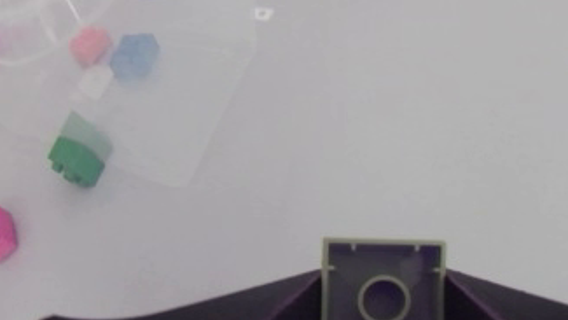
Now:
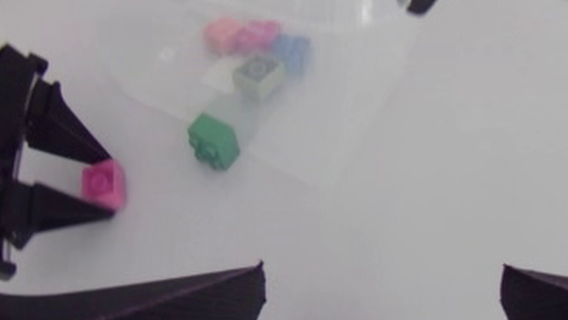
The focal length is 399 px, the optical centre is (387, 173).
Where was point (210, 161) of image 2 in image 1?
[77, 182]
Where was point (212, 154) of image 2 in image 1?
[71, 176]
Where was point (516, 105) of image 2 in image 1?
[399, 42]
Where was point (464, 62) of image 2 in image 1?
[335, 5]
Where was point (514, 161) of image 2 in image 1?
[398, 109]
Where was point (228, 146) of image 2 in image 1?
[83, 163]
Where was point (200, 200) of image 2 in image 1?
[76, 226]
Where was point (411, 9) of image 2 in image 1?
out of view
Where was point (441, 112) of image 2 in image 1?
[307, 70]
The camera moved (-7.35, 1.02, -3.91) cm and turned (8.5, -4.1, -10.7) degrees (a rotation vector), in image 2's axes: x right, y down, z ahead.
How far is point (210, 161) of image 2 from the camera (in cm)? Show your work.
Match in image 1: (77, 182)
Lens distortion: too large to triangulate
Estimated depth ≈ 27.6 cm
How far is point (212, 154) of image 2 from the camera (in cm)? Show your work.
Match in image 1: (71, 176)
Lens distortion: too large to triangulate
Estimated depth ≈ 26.3 cm
